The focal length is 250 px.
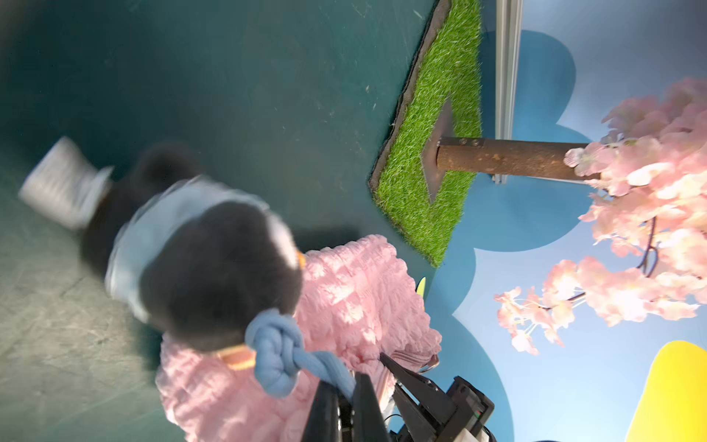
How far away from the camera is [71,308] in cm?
13.4

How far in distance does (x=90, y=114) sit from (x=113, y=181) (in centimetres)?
3.0

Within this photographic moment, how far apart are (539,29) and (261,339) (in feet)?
1.837

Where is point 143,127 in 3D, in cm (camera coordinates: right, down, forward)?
(-11.4, -5.5, 13.6)

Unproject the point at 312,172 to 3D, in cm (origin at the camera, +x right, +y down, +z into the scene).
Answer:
(-3.7, -5.6, 24.3)

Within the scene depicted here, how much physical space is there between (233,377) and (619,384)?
843 mm

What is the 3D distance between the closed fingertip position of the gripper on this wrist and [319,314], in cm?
14.1

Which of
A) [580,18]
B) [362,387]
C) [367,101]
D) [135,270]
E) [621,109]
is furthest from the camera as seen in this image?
[580,18]

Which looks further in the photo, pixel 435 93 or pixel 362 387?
pixel 435 93

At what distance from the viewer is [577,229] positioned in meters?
0.647

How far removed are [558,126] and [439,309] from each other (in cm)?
52.0

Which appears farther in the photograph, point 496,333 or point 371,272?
point 496,333

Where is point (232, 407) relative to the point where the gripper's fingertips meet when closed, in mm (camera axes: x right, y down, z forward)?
(-74, 50, 59)

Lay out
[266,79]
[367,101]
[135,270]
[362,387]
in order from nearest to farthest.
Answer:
[362,387]
[135,270]
[266,79]
[367,101]

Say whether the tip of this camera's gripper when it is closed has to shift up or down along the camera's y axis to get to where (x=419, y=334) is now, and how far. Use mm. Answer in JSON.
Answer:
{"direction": "down", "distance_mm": 67}

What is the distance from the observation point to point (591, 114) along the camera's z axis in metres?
0.489

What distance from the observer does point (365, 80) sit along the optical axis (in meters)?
0.265

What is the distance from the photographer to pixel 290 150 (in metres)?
0.216

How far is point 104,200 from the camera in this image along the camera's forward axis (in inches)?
4.88

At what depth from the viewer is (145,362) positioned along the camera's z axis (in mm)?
172

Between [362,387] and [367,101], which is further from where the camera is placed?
[367,101]

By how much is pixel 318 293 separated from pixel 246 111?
15.4 centimetres

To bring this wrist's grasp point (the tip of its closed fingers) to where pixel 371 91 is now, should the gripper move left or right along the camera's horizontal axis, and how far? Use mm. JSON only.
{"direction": "right", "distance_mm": 25}

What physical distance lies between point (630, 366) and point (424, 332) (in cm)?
62.3

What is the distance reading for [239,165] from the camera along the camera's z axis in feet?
0.604

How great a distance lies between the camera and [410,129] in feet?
1.137

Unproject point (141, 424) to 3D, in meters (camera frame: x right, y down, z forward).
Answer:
(-0.155, 0.133, 0.184)
